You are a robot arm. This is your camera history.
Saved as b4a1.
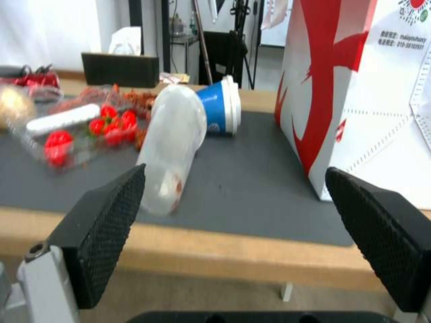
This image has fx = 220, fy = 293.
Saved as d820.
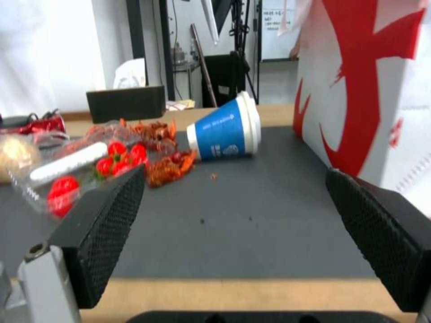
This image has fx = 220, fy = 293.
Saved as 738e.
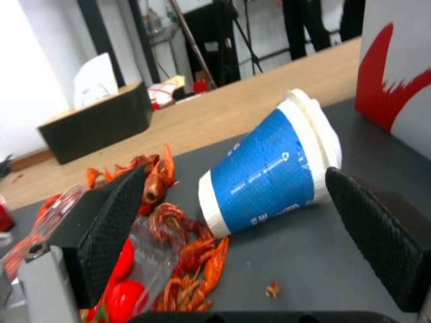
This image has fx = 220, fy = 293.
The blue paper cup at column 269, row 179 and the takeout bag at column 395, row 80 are 16.8 cm apart.
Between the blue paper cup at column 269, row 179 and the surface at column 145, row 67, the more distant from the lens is the surface at column 145, row 67.
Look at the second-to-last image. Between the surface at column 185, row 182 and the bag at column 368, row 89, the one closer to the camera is the bag at column 368, row 89.
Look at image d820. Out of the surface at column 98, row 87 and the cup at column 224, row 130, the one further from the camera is the surface at column 98, row 87.
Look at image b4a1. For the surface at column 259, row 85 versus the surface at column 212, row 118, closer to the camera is the surface at column 212, row 118.
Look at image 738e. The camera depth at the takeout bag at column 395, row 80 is 23.2 cm.
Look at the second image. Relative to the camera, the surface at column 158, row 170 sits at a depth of 34.3 cm.
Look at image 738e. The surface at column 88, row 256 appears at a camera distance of 7.0 cm.
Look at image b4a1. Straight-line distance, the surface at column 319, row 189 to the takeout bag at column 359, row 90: 10.5 cm.
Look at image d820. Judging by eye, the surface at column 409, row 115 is 21.2 cm from the camera.
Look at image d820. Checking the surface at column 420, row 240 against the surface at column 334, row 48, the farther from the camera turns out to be the surface at column 334, row 48.
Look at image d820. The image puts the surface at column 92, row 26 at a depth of 72.3 cm.
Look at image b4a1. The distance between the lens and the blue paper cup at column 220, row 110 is 41.9 cm.
